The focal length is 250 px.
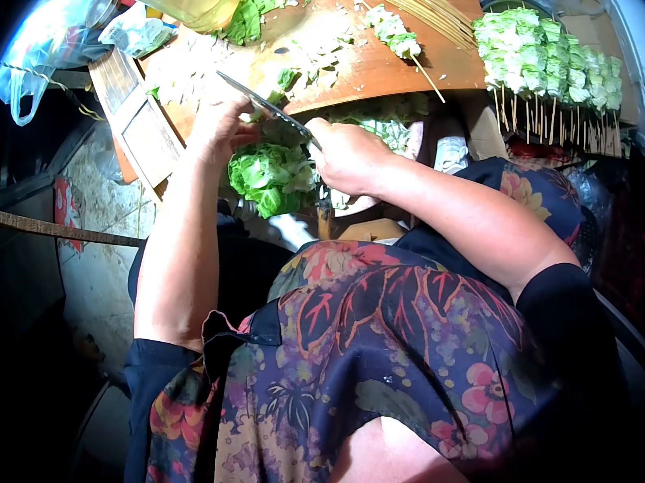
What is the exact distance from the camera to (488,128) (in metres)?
0.396

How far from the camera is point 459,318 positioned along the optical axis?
146 mm

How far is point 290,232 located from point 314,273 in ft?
1.476

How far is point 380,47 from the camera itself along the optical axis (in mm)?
293

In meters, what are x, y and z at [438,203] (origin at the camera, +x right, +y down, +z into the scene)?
(0.109, -0.035, 0.215)

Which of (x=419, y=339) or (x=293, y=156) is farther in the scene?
(x=293, y=156)

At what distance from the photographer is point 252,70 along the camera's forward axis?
0.315 meters

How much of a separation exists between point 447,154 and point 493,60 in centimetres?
30.3

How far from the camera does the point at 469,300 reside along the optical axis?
15.5cm

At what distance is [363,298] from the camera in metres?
0.164

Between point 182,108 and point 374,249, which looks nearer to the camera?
point 374,249

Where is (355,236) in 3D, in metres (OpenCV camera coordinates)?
(0.070, -0.011, 0.524)

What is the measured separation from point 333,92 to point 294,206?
0.230 meters

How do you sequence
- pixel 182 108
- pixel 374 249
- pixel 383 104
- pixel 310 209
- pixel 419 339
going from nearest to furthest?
pixel 419 339
pixel 374 249
pixel 182 108
pixel 383 104
pixel 310 209

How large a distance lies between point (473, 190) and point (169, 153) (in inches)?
17.79

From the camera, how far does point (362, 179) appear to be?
0.256 metres

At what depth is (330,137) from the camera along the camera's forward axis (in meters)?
0.258

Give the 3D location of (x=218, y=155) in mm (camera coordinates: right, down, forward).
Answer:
(-125, -100, 265)

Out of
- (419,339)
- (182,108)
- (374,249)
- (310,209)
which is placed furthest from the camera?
(310,209)

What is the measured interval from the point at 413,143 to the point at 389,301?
399 mm

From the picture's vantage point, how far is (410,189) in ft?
0.746

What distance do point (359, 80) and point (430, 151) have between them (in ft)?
1.199
